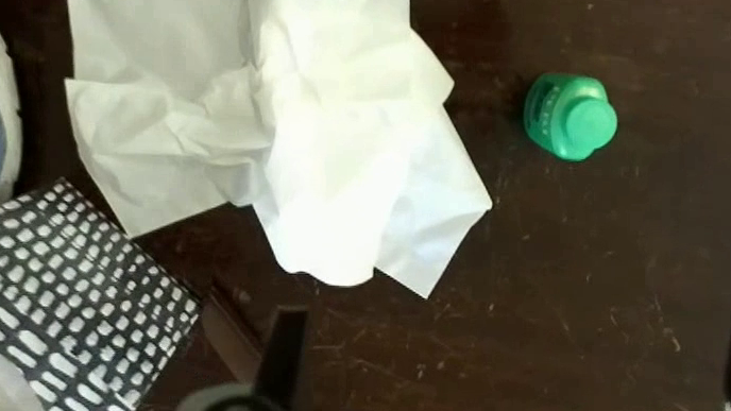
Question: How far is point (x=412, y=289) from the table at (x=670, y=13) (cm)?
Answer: 20.6 cm

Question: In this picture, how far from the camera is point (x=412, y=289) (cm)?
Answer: 45.2 cm

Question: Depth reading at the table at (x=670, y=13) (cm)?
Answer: 42.0 cm

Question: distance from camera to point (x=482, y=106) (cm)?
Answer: 43.3 cm

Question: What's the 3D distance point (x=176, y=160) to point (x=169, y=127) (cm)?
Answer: 2.9 cm

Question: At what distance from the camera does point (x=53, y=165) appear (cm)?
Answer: 44.7 cm

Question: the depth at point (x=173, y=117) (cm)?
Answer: 40.2 cm

